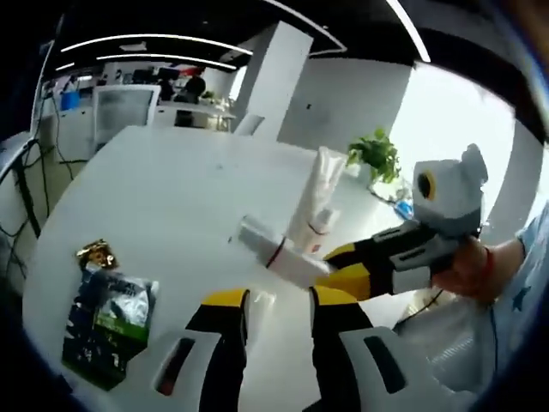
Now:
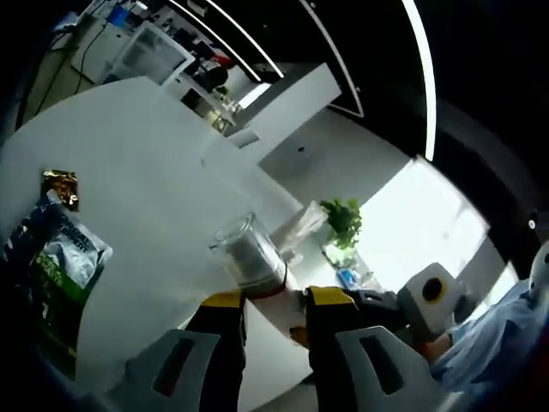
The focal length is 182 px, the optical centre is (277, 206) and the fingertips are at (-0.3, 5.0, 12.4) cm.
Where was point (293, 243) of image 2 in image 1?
[326, 198]
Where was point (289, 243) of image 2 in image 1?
[321, 200]
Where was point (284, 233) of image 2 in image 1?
[311, 192]
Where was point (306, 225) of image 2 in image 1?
[329, 174]
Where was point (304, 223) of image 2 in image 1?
[326, 173]
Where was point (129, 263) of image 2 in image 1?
[178, 285]
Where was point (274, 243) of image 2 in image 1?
[307, 206]
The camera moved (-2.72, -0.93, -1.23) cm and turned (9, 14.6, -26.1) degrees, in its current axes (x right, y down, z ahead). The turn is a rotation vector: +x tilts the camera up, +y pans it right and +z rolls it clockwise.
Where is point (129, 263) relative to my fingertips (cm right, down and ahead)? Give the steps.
In image 1: (178, 285)
Lens distortion: too large to triangulate
Depth ~ 14.8 cm
Right of the camera ~ -16.9 cm
Down from the camera ~ 6.5 cm
Offset = (right, down, depth) - fingertips = (-16.9, 6.5, 14.8) - (-0.3, 5.0, 12.4) = (-16.6, 1.5, 2.4) cm
If I closed now, would that point be between the fingertips? no
